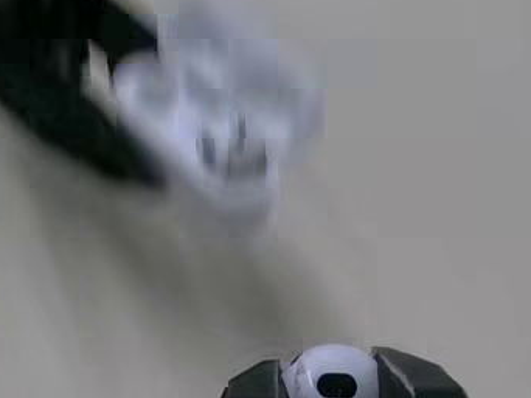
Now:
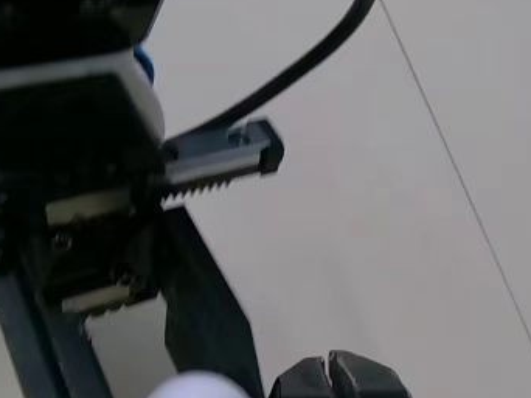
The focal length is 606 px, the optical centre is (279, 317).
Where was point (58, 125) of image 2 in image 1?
out of view
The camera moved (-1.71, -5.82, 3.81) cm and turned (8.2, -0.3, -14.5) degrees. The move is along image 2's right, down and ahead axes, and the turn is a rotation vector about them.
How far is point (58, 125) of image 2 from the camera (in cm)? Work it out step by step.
In image 1: out of view, so can't triangulate
Depth ≈ 13.1 cm
